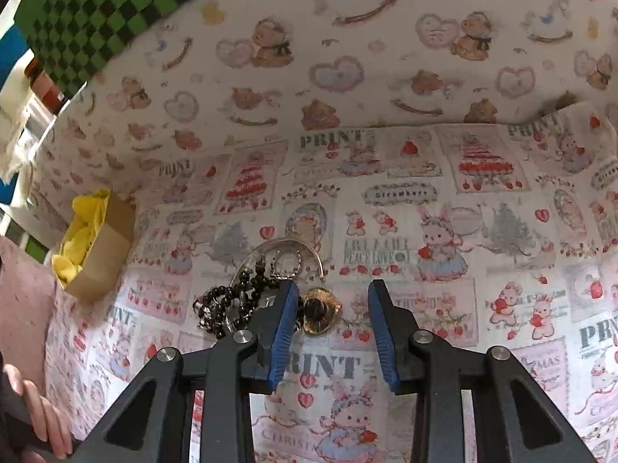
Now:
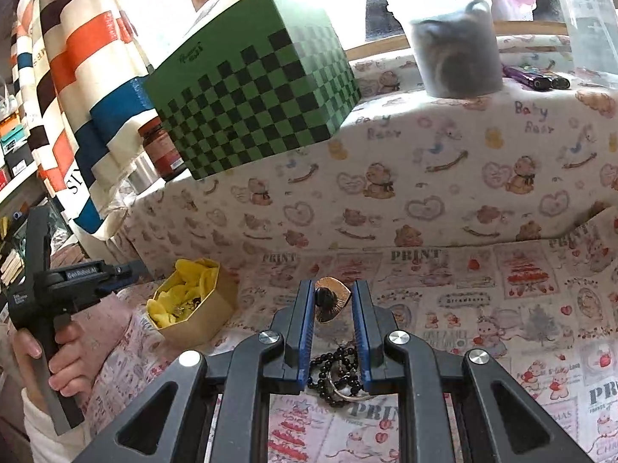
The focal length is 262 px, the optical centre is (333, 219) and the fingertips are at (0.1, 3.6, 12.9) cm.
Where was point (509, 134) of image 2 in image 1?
out of view
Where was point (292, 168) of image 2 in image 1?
[163, 51]
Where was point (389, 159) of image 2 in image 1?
[281, 12]
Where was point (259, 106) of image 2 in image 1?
out of view
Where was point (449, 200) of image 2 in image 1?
[370, 62]
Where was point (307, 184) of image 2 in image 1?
[183, 67]
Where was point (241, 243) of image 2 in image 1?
[133, 160]
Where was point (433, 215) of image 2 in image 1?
[348, 83]
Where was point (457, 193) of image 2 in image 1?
[380, 52]
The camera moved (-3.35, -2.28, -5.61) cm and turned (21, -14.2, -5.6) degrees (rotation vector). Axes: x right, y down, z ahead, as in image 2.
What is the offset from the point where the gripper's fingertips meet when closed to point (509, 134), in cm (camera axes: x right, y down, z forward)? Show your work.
Same point in image 1: out of view, so can't triangulate
Estimated depth ≈ 16.4 cm
Right of the camera ≈ 13.9 cm
Down from the camera ≈ -6.7 cm
Offset = (right, down, depth) - fingertips = (13.9, -6.7, 16.4) - (0.1, 3.6, 12.9) = (13.8, -10.3, 3.5) cm
If I closed now, would that point be between the fingertips? no
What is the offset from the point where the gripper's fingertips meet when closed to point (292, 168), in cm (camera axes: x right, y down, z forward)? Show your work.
Same point in image 1: (163, 51)
Lens distortion: too large to triangulate
Estimated depth ≈ 24.8 cm
Right of the camera = (x - centre x) × depth / focal length = (292 - 333) × 24.8 / 262 = -3.9 cm
Down from the camera = (y - centre y) × depth / focal length = (168 - 219) × 24.8 / 262 = -4.8 cm
Offset = (right, down, depth) - fingertips = (-3.9, -4.8, 24.8) - (0.1, 3.6, 12.9) = (-4.0, -8.4, 11.9) cm
If I closed now, would that point be between the fingertips? no
